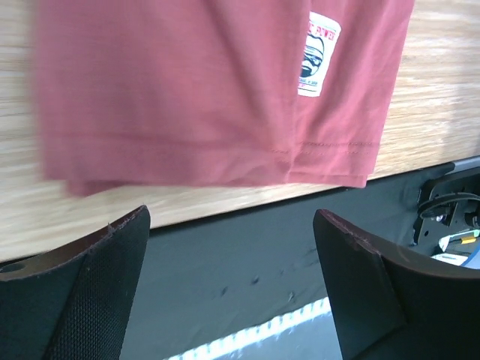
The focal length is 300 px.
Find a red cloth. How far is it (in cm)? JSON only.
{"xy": [157, 93], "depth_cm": 15.1}
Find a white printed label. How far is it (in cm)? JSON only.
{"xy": [324, 29], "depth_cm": 17.2}
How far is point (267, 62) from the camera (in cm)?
16.8
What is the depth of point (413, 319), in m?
0.068
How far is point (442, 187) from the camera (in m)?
0.272
